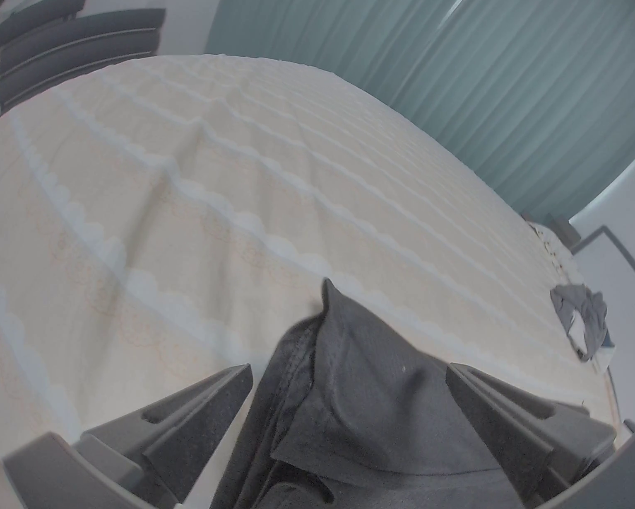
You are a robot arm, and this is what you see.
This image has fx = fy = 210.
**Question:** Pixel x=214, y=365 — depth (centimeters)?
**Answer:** That's 9.3 cm.

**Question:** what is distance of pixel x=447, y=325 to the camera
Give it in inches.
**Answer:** About 6.7 in from the camera.

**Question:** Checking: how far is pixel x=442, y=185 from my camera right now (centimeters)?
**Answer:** Close to 43.2 cm.

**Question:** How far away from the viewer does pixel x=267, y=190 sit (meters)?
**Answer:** About 0.182 m from the camera.

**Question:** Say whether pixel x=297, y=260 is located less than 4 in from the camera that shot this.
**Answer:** Nope

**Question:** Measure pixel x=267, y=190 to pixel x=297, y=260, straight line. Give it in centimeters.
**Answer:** That's roughly 7.3 cm.

